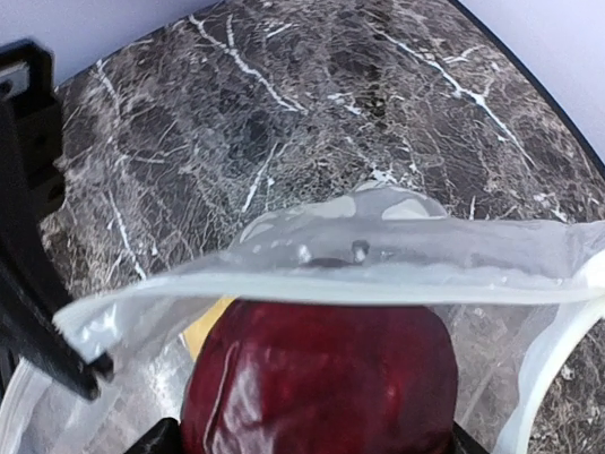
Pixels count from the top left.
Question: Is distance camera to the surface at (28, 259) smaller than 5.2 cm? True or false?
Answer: False.

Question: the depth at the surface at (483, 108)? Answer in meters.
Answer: 0.397 m.

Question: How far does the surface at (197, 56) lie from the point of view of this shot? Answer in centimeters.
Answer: 48.3 cm.

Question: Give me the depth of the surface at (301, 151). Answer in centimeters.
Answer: 40.1 cm.

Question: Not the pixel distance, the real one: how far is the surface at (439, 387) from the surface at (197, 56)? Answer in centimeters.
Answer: 51.5 cm.

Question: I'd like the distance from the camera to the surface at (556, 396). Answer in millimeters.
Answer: 277 mm.

